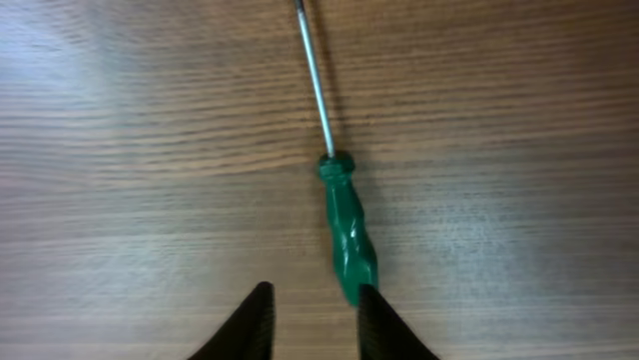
lens-to-point (123,144) distance (inches)	5.3
lens-to-point (363,239) distance (inches)	5.3
lens-to-point (150,160) distance (inches)	5.4
lens-to-point (444,335) distance (inches)	6.8
lens-to-point (158,249) distance (inches)	6.0
lens-to-point (604,274) distance (inches)	6.2
